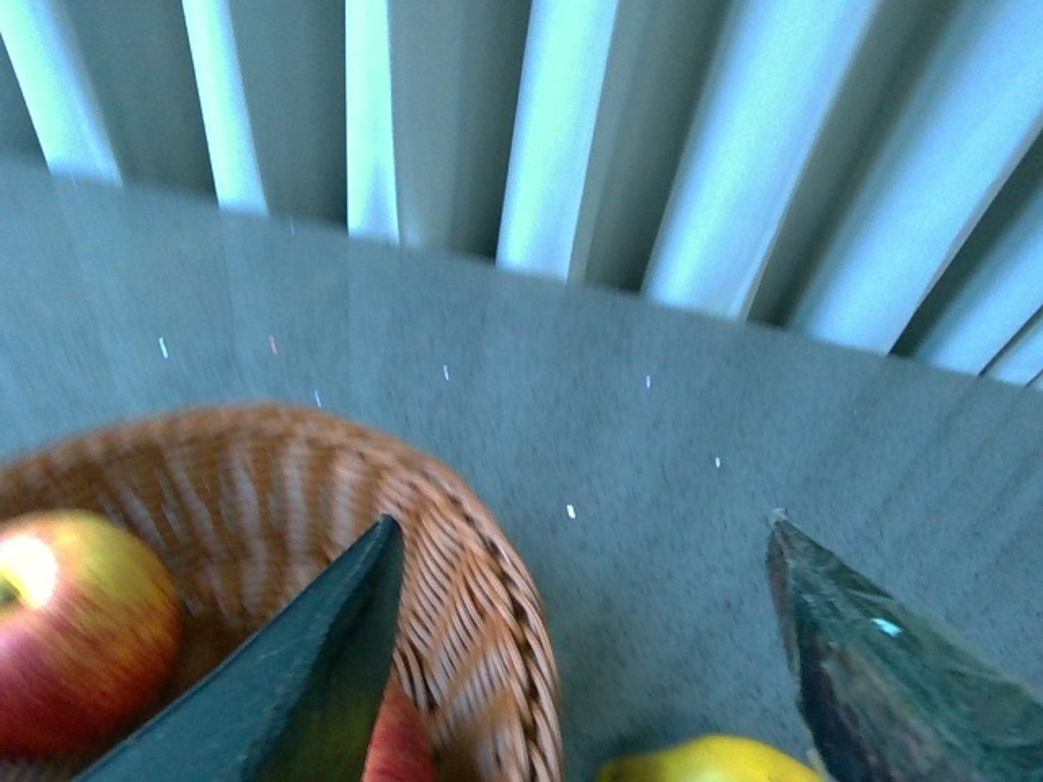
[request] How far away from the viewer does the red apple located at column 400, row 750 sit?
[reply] 17.7 cm
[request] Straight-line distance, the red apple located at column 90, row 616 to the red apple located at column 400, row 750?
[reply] 9.9 cm
